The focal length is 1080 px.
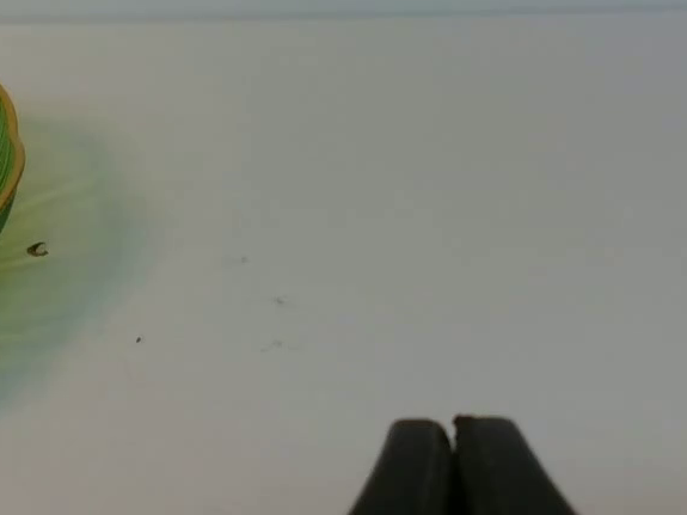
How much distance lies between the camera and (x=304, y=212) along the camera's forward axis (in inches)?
17.19

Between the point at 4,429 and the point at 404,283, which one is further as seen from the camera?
the point at 404,283

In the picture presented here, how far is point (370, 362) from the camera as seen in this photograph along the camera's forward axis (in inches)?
14.31

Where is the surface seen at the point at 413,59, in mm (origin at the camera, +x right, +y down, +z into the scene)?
(36, -100, 543)

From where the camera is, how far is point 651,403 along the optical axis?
13.46 inches

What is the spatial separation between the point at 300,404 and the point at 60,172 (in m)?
0.180

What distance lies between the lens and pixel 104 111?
0.512 meters

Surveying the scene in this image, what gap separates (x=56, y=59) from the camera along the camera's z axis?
558mm

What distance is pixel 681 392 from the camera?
34.5cm

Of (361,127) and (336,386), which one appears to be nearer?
(336,386)

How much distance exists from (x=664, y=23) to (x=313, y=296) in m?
0.284

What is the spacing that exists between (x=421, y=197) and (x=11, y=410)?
17.7 centimetres

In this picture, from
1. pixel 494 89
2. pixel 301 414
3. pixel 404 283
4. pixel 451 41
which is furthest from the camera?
pixel 451 41

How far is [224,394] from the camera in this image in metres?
0.356

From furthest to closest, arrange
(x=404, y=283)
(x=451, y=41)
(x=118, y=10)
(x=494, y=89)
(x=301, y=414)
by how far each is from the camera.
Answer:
(x=118, y=10)
(x=451, y=41)
(x=494, y=89)
(x=404, y=283)
(x=301, y=414)

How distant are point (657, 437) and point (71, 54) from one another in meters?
0.367

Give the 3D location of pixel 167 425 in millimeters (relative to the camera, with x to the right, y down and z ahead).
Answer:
(-55, 53, 346)

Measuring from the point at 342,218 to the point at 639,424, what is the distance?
5.94 inches

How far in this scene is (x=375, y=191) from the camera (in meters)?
0.446

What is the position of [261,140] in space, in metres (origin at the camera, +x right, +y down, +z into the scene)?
(-0.037, -0.052, 0.485)

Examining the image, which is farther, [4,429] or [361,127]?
[361,127]

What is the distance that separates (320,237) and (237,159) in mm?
71

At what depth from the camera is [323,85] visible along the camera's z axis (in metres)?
0.523
